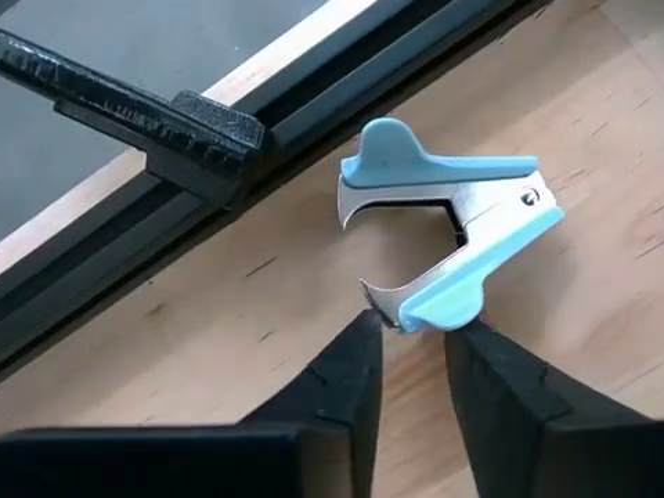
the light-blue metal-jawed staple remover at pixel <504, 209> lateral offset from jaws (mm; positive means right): +18
